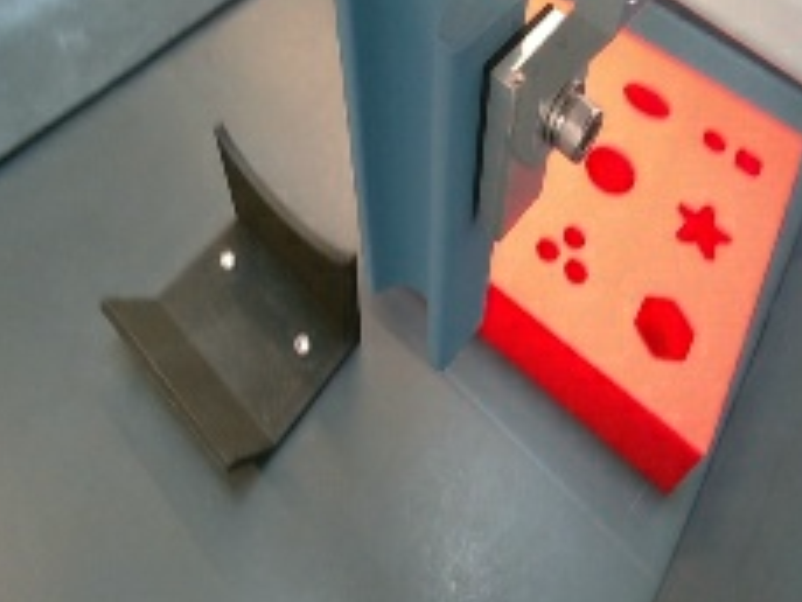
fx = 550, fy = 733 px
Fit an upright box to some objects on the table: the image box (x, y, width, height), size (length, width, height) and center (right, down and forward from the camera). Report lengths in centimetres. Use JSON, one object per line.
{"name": "black curved bracket", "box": [102, 126, 259, 343], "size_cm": [11.7, 10.6, 6.0], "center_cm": [-10.3, -0.2, 34.3]}

